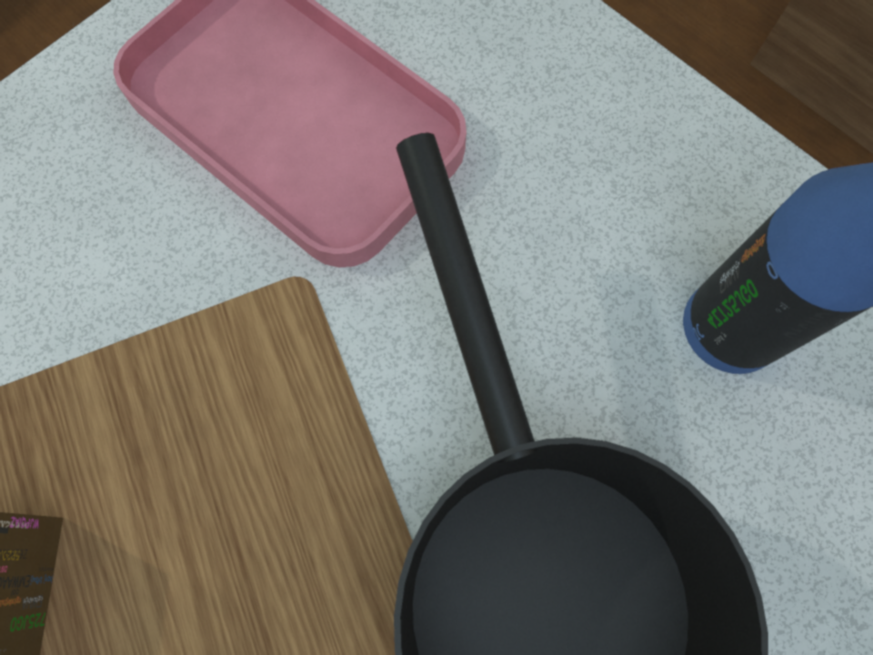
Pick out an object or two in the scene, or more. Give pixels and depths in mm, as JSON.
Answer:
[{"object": "tray", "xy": [290, 115], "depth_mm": 509}]

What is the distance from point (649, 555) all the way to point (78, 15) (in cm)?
149.8

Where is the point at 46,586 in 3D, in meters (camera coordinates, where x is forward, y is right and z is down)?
(0.409, -0.226, 0.150)

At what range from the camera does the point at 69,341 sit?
18.17 inches

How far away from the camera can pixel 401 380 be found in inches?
17.84

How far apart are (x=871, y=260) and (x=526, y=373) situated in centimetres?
20.8

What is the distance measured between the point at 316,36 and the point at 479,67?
0.13m

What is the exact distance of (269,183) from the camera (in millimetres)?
493

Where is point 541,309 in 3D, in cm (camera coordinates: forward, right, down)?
(46.7, 7.0, -1.2)

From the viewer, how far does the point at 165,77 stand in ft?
1.70

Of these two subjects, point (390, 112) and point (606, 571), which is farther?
point (390, 112)

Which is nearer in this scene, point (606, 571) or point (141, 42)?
point (606, 571)

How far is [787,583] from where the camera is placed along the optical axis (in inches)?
16.36

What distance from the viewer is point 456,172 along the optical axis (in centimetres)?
49.8

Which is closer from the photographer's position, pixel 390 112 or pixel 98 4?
pixel 390 112

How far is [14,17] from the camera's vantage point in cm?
139.8

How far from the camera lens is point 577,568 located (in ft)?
1.36

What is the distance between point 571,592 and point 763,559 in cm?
11.8
